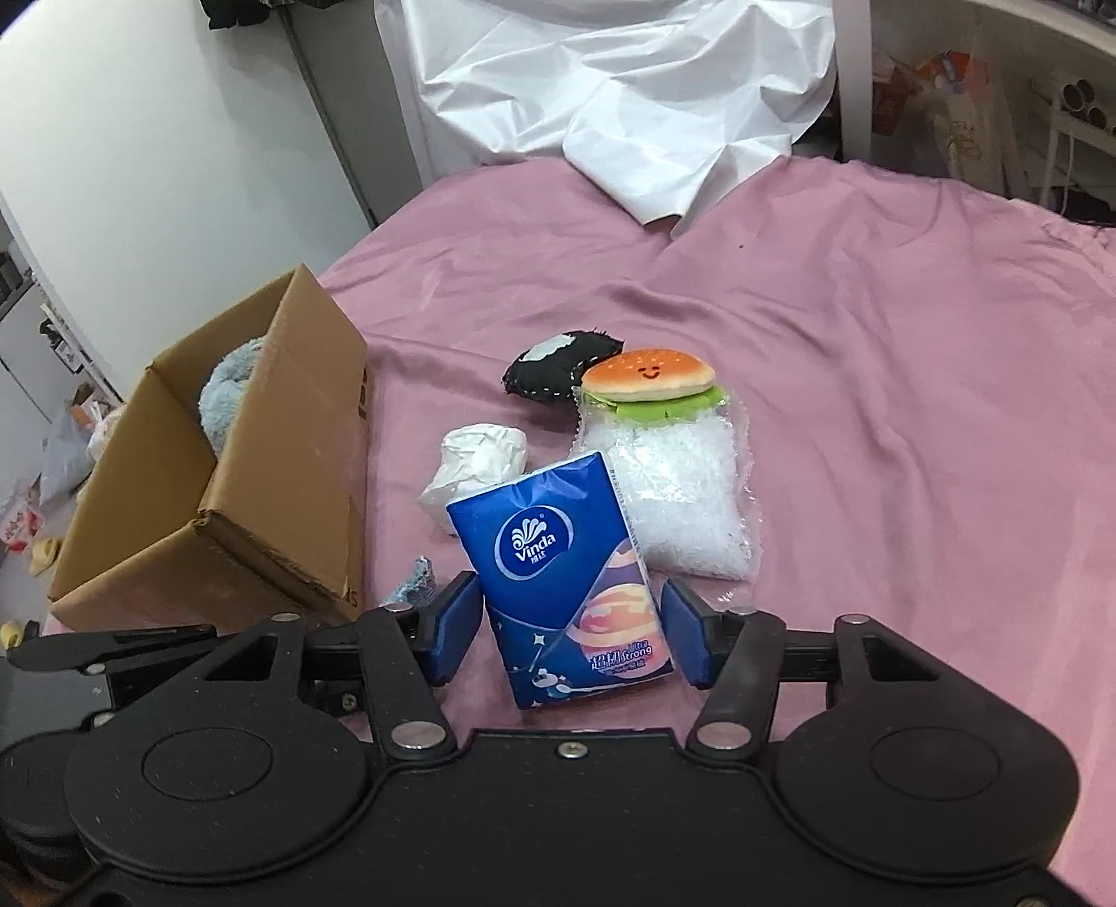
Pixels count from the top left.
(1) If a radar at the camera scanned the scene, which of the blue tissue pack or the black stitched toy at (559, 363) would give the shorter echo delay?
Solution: The blue tissue pack.
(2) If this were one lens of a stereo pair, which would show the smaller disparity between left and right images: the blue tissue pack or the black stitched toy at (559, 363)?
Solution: The black stitched toy.
